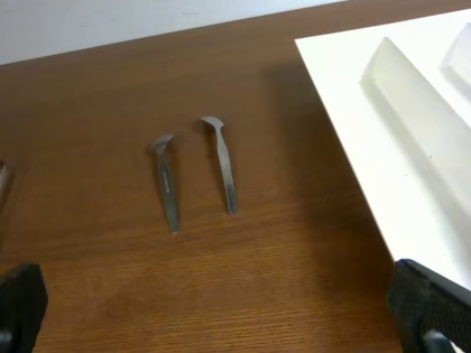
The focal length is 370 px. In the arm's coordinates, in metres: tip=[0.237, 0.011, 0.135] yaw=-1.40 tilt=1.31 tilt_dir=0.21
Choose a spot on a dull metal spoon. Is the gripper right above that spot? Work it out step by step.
Dull metal spoon: pixel (157, 147)
Where the gripper would land: below the image
Gap right in the image ≈ -0.087 m
Gap up in the image ≈ 0.234 m
Image right, in the arm's axes = (cos(yaw), sin(yaw)) = (cos(-1.40), sin(-1.40)) = (0.170, -0.985)
Image up, in the arm's axes = (-sin(yaw), cos(yaw)) = (0.985, 0.170)
Move = gap right × image right + gap up × image up = -0.087 × (0.170, -0.985) + 0.234 × (0.985, 0.170) = (0.216, 0.125) m
New position = tip + move = (0.237, 0.011) + (0.216, 0.125) = (0.453, 0.136) m
Length of the move = √(0.216² + 0.125²) = 0.250 m
Lined up (within 0.02 m)? 0.250 ≥ 0.02, so no
